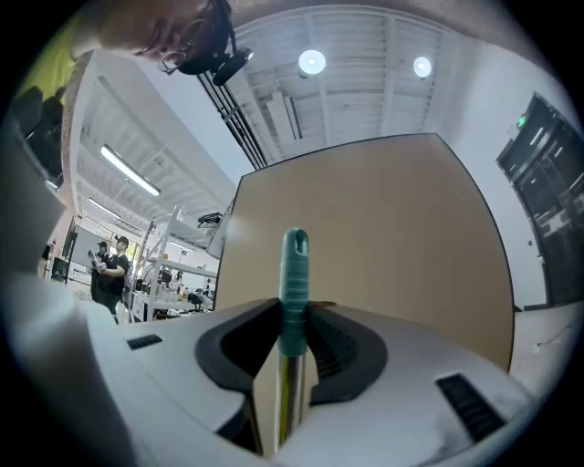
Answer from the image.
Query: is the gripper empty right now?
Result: no
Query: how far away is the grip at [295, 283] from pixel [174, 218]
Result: 1.88 metres
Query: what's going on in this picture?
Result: a gripper is holding a rod with a teal end in front of a big tan panel, with people and shelves in a white-ceilinged room behind it.
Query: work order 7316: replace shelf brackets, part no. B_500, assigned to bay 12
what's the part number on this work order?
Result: the part number is B_500.
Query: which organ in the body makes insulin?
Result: the pancreas
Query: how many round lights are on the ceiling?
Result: two
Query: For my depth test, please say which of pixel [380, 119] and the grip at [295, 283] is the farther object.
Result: pixel [380, 119]
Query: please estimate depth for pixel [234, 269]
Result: 0.42 metres
